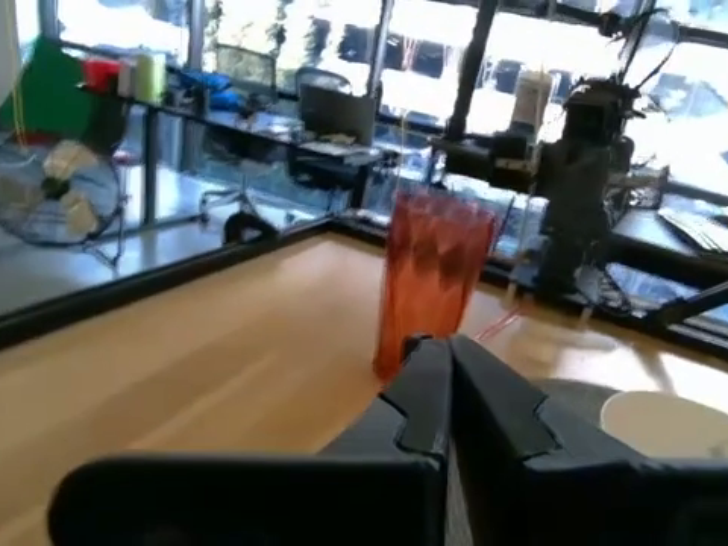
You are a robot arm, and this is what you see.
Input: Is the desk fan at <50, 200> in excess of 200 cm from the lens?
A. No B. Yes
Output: B
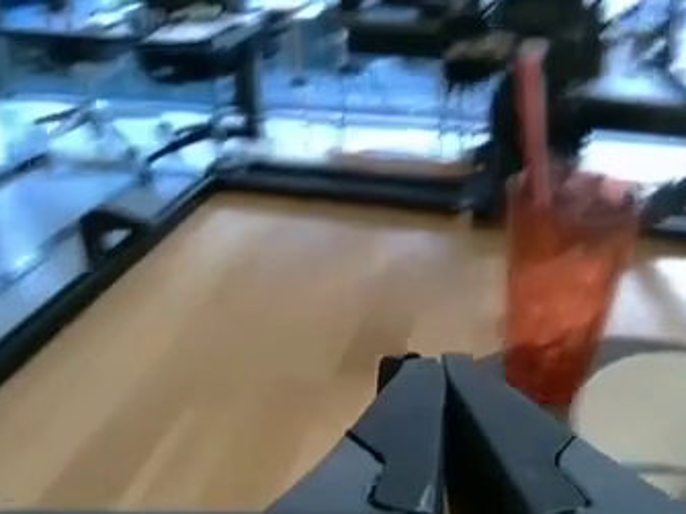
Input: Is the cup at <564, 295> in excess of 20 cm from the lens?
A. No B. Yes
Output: B
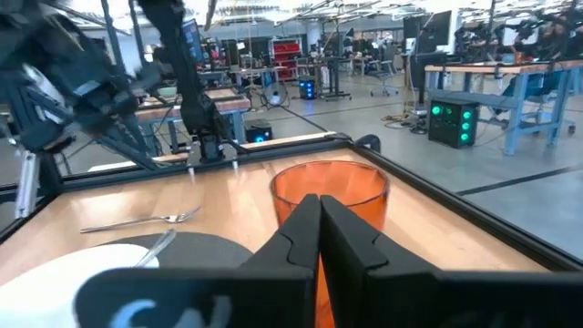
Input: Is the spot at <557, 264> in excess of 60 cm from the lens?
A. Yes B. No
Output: B
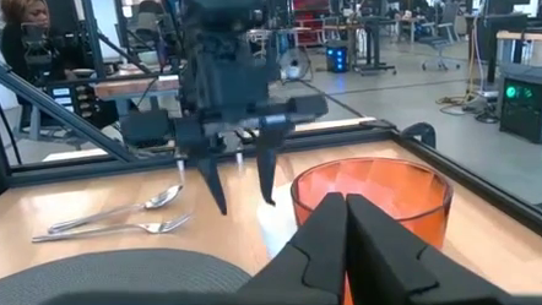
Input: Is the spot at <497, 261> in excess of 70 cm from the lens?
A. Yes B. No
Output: B
